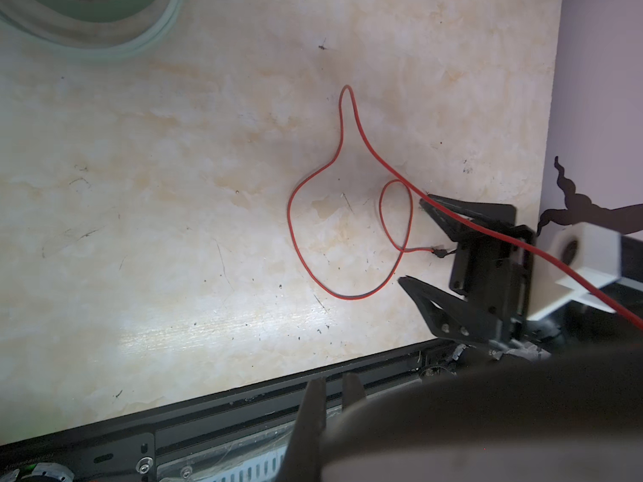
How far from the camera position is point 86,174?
0.28 meters

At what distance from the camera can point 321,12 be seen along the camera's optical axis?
358 mm

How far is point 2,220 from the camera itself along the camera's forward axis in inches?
10.13

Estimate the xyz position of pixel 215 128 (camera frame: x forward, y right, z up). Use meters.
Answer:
(0.321, -0.118, 0.118)

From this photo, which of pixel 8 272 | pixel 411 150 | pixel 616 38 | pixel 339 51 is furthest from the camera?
pixel 616 38

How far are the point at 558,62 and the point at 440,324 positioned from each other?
761mm

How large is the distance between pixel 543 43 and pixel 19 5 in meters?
0.82

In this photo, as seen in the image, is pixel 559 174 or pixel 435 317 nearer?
pixel 435 317

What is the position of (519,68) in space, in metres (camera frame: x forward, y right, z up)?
(0.549, 0.397, 0.323)

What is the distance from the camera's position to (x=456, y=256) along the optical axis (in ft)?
0.96

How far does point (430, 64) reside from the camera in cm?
44.6

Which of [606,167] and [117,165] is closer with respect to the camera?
[117,165]

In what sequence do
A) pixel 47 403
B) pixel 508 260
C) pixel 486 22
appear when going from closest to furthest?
1. pixel 508 260
2. pixel 47 403
3. pixel 486 22

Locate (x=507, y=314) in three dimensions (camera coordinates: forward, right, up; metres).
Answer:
(0.222, 0.147, -0.054)

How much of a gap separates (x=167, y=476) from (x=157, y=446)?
0.03 m

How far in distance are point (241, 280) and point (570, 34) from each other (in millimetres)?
873

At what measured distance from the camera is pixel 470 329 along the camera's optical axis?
0.724 ft

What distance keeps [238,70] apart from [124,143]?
0.14 m

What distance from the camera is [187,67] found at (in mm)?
302

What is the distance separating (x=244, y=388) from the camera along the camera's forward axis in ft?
1.24

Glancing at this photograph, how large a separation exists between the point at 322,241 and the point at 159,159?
0.699ft

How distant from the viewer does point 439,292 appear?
0.23m

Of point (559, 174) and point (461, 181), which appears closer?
point (461, 181)
